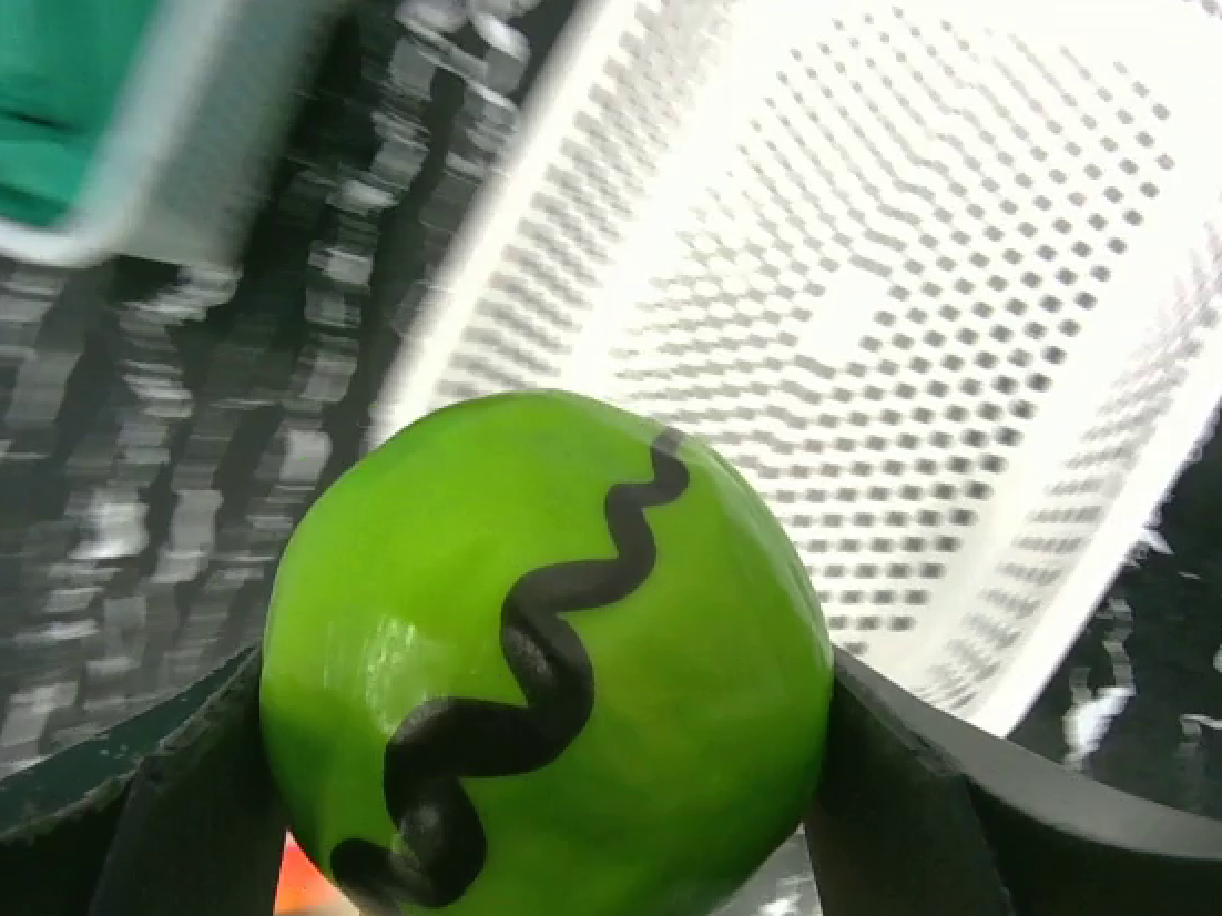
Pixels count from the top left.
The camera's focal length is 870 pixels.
Operator: What's the z-distance of the white perforated plastic basket at x=917, y=253 from the camera, in centimeters?
Robot: 35.8 centimeters
Operator: What's the green ball at x=546, y=644's width, in centimeters?
Robot: 7.4 centimeters
Operator: Compute the depth of the green ball at x=546, y=644 in camera coordinates. Answer in centimeters.
Robot: 9.6 centimeters
